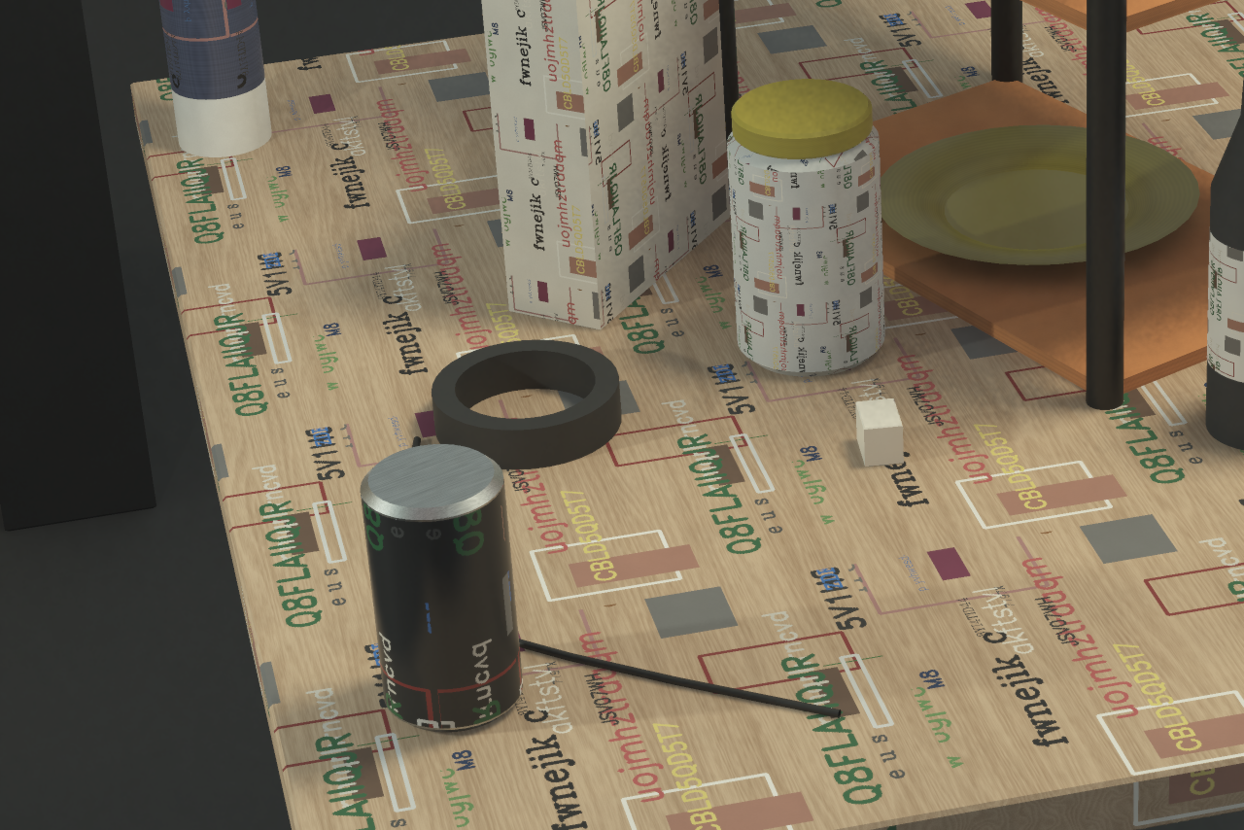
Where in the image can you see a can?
(442, 587)

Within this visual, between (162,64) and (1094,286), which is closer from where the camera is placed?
(1094,286)

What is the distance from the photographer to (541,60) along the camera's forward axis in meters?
1.892

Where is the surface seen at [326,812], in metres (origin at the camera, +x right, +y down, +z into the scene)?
(-0.134, 0.180, 1.567)

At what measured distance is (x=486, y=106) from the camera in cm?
224.4

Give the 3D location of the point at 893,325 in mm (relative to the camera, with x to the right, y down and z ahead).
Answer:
(153, -50, 1944)

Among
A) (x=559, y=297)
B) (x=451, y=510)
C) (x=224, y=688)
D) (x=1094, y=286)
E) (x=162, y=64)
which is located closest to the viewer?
(x=451, y=510)

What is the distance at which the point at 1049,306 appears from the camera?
76.09 inches

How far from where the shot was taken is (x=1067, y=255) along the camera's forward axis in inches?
77.13

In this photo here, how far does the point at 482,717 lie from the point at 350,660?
3.74 inches

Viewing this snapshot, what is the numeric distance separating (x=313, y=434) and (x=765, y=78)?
0.515 meters

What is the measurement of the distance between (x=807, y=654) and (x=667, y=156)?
43.0 cm

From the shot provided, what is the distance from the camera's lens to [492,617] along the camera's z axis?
1.593 meters

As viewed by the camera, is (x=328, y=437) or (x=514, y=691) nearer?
(x=514, y=691)

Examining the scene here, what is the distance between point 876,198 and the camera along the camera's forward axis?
1865 mm

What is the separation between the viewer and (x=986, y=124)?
2.149m

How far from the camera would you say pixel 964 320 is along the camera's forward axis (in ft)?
6.374

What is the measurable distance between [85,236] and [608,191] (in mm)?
1588

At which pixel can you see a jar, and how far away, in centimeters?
[806, 226], 184.6 centimeters
